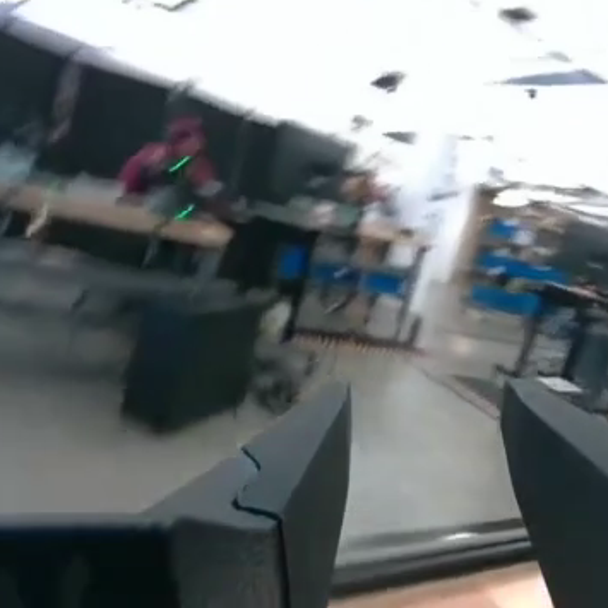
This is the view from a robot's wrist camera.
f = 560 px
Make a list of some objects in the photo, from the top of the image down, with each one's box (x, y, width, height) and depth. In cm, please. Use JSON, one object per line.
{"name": "black computer monitor", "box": [67, 58, 103, 120], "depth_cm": 259.5}
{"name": "black computer monitor", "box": [271, 122, 80, 80], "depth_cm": 329.6}
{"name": "blue storage bin", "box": [488, 219, 31, 21], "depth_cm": 553.8}
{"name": "wooden desk", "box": [358, 221, 70, 27], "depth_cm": 489.5}
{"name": "blue storage bin", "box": [277, 247, 30, 34], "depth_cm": 385.3}
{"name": "blue storage bin", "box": [476, 253, 41, 18], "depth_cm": 548.6}
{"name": "blue storage bin", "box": [361, 272, 47, 24], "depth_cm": 506.9}
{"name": "blue storage bin", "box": [469, 286, 70, 29], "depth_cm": 527.5}

